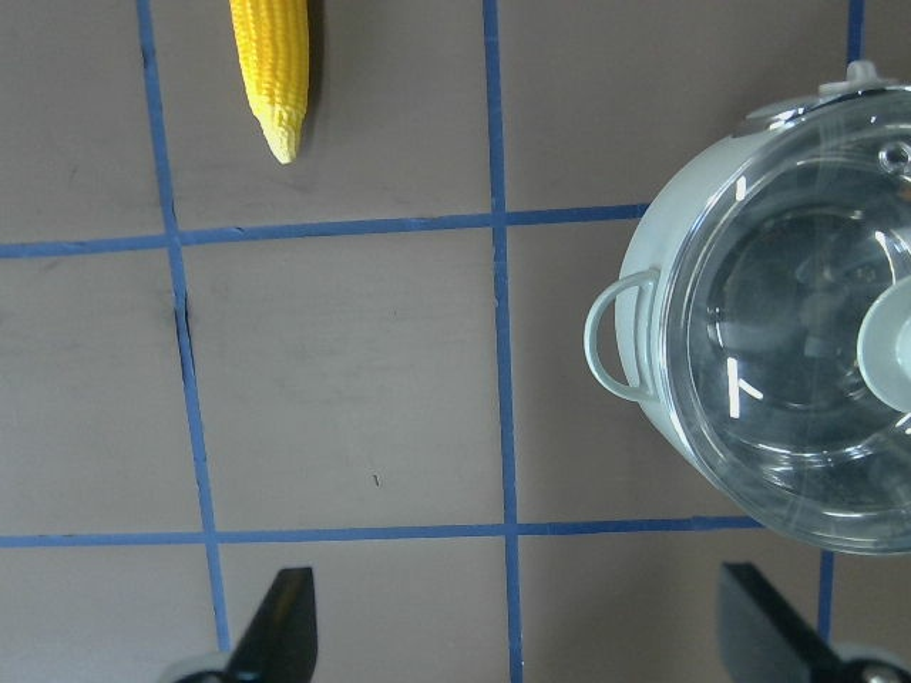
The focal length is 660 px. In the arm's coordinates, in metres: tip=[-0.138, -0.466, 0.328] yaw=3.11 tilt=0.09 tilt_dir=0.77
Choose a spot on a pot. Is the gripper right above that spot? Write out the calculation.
Pot: at (760, 295)
Where the gripper would land: (505, 344)
Gap right in the picture ≈ 0.160 m
Gap up in the picture ≈ 0.041 m
Picture right, in the arm's axes = (cos(yaw), sin(yaw)) = (cos(3.11), sin(3.11)) = (-1.000, 0.032)
Picture up, in the arm's axes = (-sin(yaw), cos(yaw)) = (-0.032, -1.000)
Move = gap right × picture right + gap up × picture up = 0.160 × (-1.000, 0.032) + 0.041 × (-0.032, -1.000) = (-0.161, -0.036) m
New position = tip + move = (-0.138, -0.466) + (-0.161, -0.036) = (-0.299, -0.502) m
Distance to move = √((-0.161)² + (-0.036)²) = 0.165 m
Lined up (within 0.02 m)? 0.165 ≥ 0.02, so no
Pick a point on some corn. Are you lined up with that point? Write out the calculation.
Corn: at (271, 27)
Where the gripper would land: (505, 344)
Gap right in the picture ≈ -0.149 m
Gap up in the picture ≈ 0.211 m
Picture right, in the arm's axes = (cos(yaw), sin(yaw)) = (cos(3.11), sin(3.11)) = (-1.000, 0.032)
Picture up, in the arm's axes = (-sin(yaw), cos(yaw)) = (-0.032, -1.000)
Move = gap right × picture right + gap up × picture up = -0.149 × (-1.000, 0.032) + 0.211 × (-0.032, -1.000) = (0.142, -0.216) m
New position = tip + move = (-0.138, -0.466) + (0.142, -0.216) = (0.004, -0.682) m
Distance to move = √(0.142² + (-0.216)²) = 0.258 m
Lined up (within 0.02 m)? 0.258 ≥ 0.02, so no
